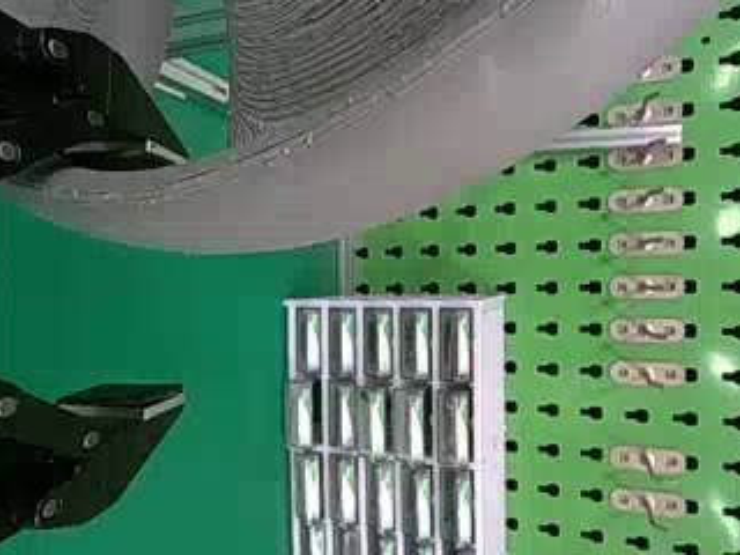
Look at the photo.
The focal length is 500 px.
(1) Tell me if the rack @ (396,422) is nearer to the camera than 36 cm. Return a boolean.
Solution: False
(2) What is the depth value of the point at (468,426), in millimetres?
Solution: 474
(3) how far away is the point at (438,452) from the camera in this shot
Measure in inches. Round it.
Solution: 19
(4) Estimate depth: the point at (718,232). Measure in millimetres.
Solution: 524
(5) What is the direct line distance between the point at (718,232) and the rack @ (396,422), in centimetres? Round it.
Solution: 41
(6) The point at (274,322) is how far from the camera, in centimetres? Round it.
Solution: 56
